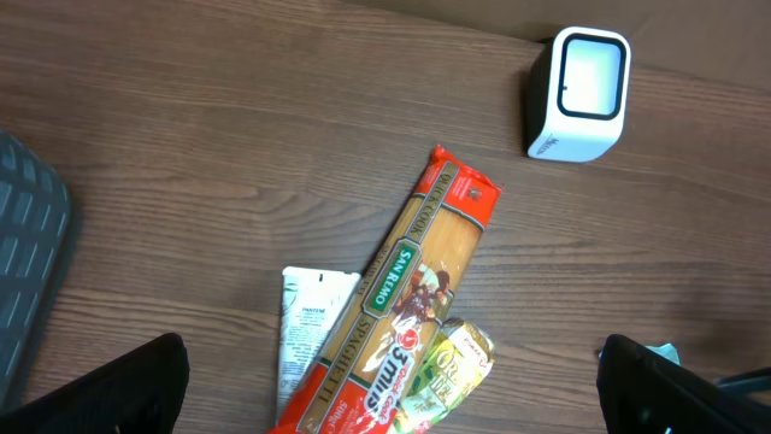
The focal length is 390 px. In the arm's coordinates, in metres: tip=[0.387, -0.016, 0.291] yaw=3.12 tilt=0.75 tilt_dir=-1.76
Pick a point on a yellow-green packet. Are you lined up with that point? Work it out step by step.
Yellow-green packet: pixel (455, 367)
Going straight down, the gripper lands at: (339, 336)
Offset right in the picture ≈ 0.104 m
Offset up in the picture ≈ -0.024 m
Picture right, in the arm's axes = (cos(yaw), sin(yaw)) = (cos(3.12), sin(3.12)) = (-1.000, 0.022)
Picture up, in the arm's axes = (-sin(yaw), cos(yaw)) = (-0.022, -1.000)
Move = offset right × picture right + offset up × picture up = 0.104 × (-1.000, 0.022) + (-0.024) × (-0.022, -1.000) = (-0.103, 0.026) m
New position = tip + move = (0.387, -0.016) + (-0.103, 0.026) = (0.284, 0.010) m
Length of the move = √((-0.103)² + 0.026²) = 0.106 m
Lined up (within 0.02 m)? 0.106 ≥ 0.02, so no
